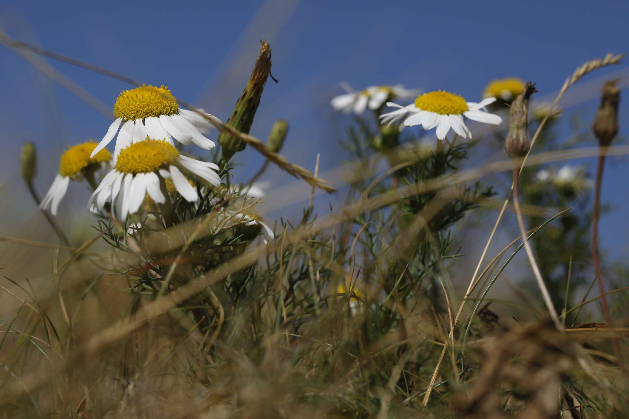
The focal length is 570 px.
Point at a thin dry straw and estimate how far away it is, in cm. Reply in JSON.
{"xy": [562, 90], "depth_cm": 18.1}
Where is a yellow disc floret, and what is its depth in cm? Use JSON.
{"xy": [145, 103], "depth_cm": 16.6}
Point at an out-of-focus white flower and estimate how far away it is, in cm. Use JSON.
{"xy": [443, 113], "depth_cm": 20.9}
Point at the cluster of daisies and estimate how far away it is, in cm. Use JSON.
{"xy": [138, 156], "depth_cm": 14.9}
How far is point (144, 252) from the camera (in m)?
0.16
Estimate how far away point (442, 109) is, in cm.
20.9
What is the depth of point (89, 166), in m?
0.21
